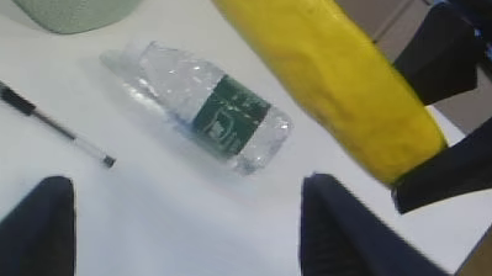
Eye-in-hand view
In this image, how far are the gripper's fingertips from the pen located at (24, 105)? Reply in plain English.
Right now, the pen located at (24, 105) is 415 mm from the gripper tips.
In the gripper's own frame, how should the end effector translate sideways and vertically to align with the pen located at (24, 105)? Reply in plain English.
The in-plane displacement from the gripper axis to the pen located at (24, 105) amounts to 135 mm left and 148 mm down.
